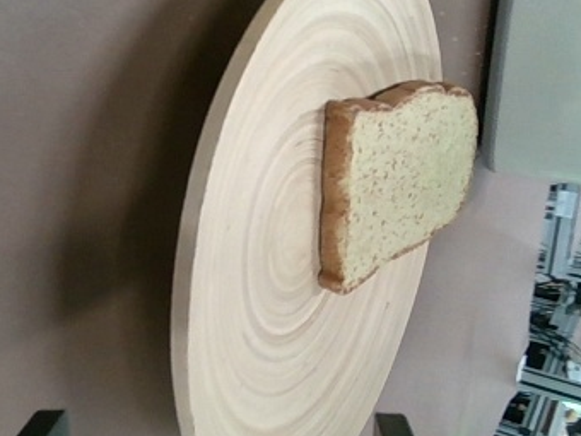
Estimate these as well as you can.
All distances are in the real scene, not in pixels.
Input: The point at (84, 76) is how far from the point at (238, 0)?
Output: 0.101 meters
Input: From the camera's point of view, which is nearer: the point at (238, 0) or the point at (0, 404)?
Output: The point at (0, 404)
Input: What is the distance between the camera and the point at (451, 344)?
Output: 0.836 meters
Input: How far off is the point at (523, 33) from whoever took this picture?
Output: 0.687 meters
Input: I'd like the distance from the camera to the point at (84, 76).
Output: 0.229 meters
